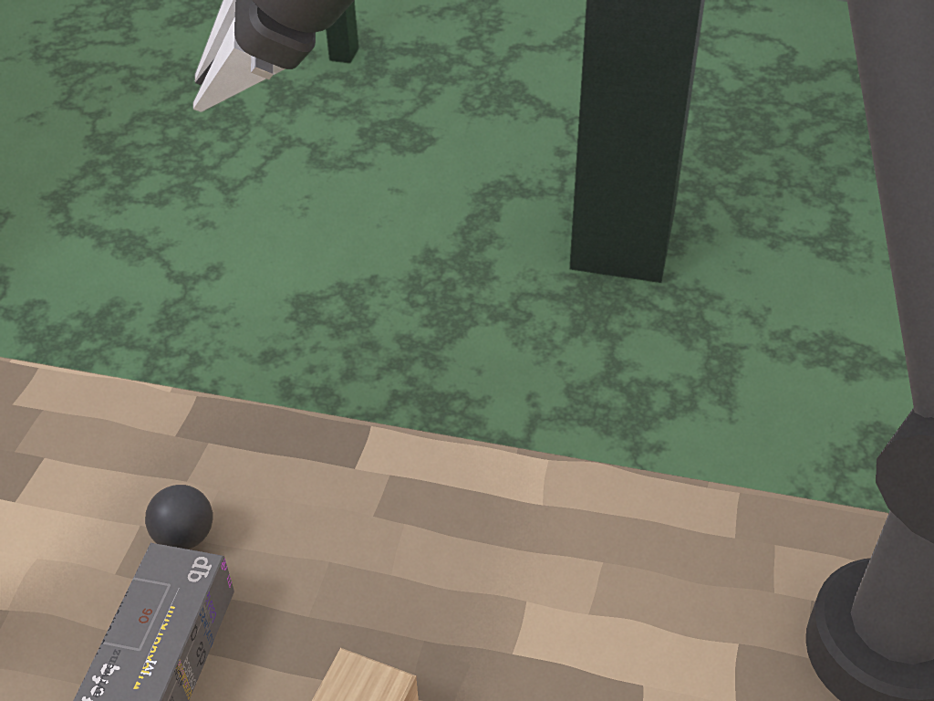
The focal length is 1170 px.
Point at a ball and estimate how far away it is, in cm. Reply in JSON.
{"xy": [179, 517], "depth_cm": 68.5}
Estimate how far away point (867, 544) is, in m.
0.707
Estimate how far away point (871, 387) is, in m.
1.799
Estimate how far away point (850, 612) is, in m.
0.634
